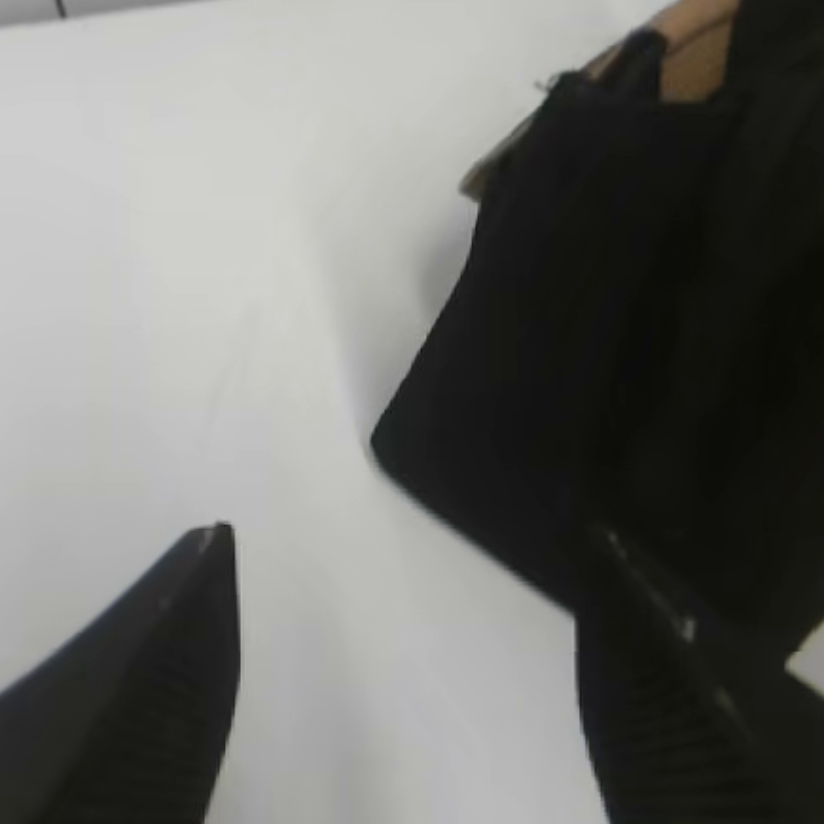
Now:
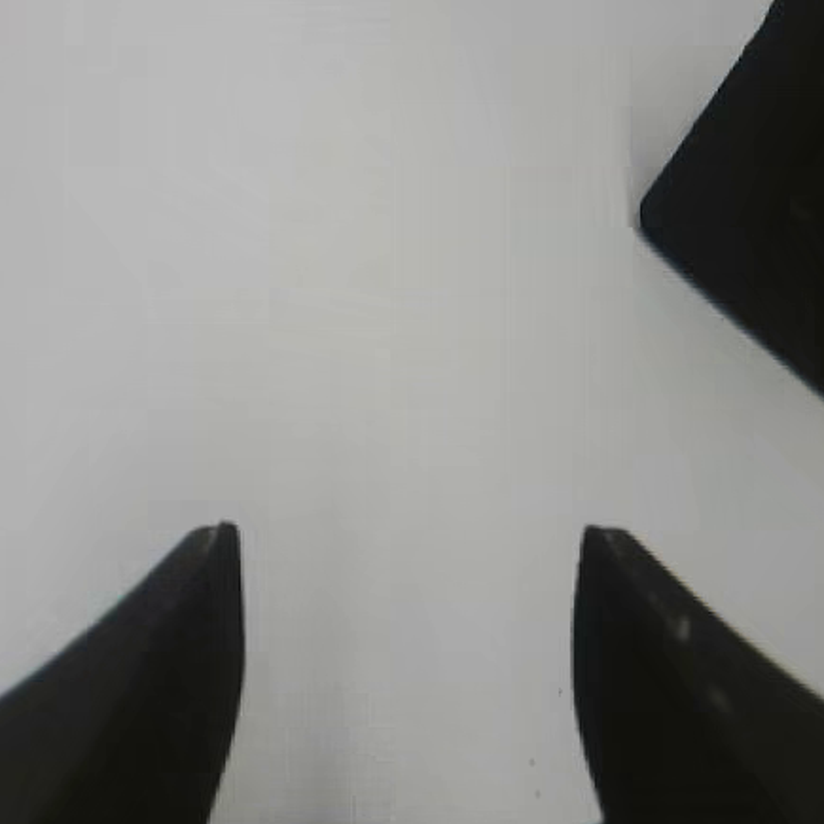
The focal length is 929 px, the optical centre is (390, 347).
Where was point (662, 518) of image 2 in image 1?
out of view
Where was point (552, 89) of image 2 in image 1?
[214, 238]
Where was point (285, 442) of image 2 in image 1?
out of view
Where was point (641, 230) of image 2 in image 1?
[377, 464]
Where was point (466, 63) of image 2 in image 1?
[79, 221]
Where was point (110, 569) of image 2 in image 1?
out of view
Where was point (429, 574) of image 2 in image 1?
out of view
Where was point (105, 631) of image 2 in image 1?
on the gripper
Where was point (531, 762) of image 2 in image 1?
out of view
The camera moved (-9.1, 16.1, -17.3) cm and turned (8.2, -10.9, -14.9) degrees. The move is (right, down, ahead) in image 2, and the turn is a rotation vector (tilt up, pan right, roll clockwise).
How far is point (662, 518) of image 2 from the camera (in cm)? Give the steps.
Match in image 1: out of view, so can't triangulate
Estimated depth ≈ 38.7 cm
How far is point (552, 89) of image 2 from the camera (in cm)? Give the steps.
Match in image 1: (214, 238)
Lens distortion: small
Corrected for the turn = (214, 238) rotated by (-8.2, 10.9, 14.9) degrees = (408, 353)
Disparity in y = 353 - 89 = 264 px
Pixels from centre = 353 - 347 = 6 px
Depth = (focal length · move down - pixels from centre · move ahead) / disparity = (929 · 16.1 - 6 · (-17.3)) / 264 = (14956.9 - (-103.8)) / 264 = 15060.7 / 264 = 57.0 cm
